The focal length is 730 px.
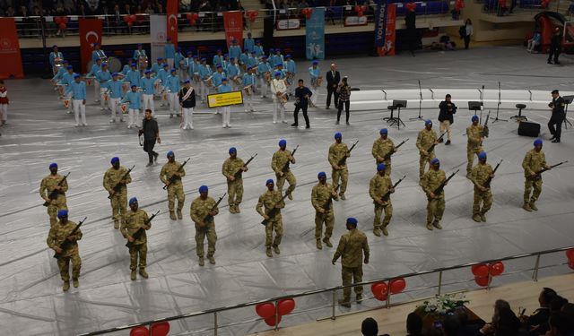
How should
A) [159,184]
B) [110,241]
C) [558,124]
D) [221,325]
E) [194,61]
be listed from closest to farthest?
1. [221,325]
2. [110,241]
3. [159,184]
4. [558,124]
5. [194,61]

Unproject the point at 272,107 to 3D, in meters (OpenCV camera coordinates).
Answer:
(-0.55, -2.23, 27.14)

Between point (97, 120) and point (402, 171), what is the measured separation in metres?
11.0

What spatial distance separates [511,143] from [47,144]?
570 inches

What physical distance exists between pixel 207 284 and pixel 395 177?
25.0 ft

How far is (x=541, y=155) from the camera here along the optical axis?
1777cm

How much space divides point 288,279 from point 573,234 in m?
6.94

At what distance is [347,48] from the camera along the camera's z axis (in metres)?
38.1

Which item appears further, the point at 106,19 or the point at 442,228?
the point at 106,19

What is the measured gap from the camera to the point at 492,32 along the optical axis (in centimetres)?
3959

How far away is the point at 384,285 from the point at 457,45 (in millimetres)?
29735

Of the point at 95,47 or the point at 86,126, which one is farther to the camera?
the point at 95,47

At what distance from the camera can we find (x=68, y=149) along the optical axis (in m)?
22.2

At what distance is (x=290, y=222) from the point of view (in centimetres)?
1722

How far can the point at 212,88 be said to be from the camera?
28828 millimetres

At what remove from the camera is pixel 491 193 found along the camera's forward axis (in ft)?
61.2

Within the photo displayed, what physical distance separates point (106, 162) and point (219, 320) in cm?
944

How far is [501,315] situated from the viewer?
891 centimetres

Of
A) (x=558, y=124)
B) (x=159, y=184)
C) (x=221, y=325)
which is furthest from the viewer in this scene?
(x=558, y=124)

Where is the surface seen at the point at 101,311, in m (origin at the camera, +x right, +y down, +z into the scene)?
(-3.38, 2.62, 13.38)

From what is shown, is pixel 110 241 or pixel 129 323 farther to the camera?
pixel 110 241

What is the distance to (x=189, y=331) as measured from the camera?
12398 mm

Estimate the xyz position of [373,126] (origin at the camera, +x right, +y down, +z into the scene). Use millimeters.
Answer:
(2924, -1394, 24750)
